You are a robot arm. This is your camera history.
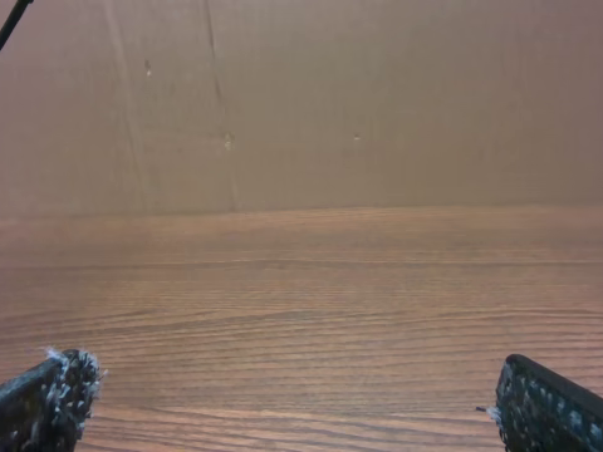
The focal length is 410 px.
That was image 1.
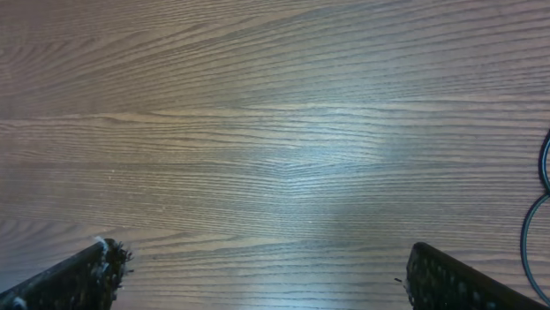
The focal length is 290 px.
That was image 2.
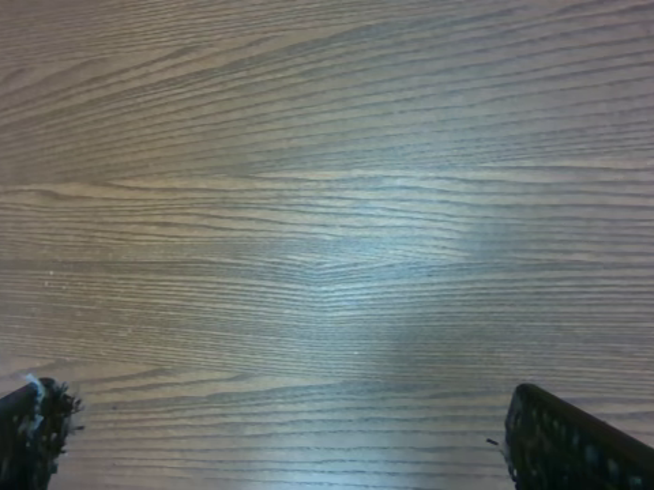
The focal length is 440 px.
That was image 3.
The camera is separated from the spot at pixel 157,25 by 394 mm.
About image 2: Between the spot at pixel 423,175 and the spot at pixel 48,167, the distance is 527 mm.
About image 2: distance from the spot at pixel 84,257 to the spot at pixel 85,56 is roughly 469 mm
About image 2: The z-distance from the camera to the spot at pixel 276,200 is 350 mm.
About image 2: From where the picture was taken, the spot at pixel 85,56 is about 434 mm away.
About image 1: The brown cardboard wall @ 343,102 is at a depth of 570 mm.
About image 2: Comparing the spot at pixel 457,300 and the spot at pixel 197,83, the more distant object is the spot at pixel 197,83.
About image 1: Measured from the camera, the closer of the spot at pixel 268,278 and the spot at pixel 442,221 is the spot at pixel 268,278.
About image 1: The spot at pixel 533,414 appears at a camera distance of 81 mm.
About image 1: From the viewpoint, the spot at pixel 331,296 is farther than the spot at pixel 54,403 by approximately 352 mm.
